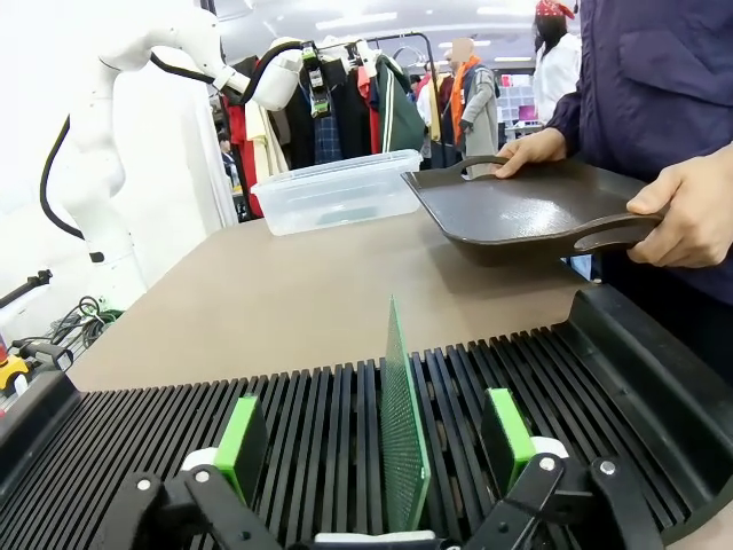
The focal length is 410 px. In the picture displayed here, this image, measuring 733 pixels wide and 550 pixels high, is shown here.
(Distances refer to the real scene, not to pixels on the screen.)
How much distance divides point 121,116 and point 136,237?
0.631 m

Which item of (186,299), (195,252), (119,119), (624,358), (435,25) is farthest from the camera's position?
(435,25)

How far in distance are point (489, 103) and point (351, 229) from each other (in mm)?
2788

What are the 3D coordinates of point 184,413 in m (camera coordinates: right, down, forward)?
(-0.127, 0.091, 0.260)

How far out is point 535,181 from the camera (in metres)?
0.591

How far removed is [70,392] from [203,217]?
1.766 m

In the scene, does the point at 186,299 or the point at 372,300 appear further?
the point at 186,299

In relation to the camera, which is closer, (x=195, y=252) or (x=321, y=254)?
(x=321, y=254)

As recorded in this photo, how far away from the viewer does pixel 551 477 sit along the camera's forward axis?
0.088 metres

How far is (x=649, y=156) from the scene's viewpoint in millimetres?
378

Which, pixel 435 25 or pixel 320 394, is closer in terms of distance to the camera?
pixel 320 394

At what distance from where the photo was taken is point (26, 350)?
707mm

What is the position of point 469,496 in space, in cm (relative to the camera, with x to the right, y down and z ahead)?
(4.5, 9.5, 16.3)

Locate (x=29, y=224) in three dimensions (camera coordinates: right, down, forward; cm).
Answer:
(-199.3, -35.0, 182.9)

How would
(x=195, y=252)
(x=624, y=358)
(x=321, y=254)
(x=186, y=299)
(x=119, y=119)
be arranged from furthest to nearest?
(x=119, y=119) → (x=195, y=252) → (x=321, y=254) → (x=186, y=299) → (x=624, y=358)

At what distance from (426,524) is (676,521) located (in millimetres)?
111

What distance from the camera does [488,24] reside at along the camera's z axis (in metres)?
5.412

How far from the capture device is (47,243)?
74.06 inches

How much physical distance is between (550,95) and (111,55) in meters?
2.147

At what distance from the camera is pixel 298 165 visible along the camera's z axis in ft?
6.394

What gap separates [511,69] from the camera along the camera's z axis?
24.668ft

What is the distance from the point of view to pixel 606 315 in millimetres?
233

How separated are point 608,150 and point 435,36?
6718mm
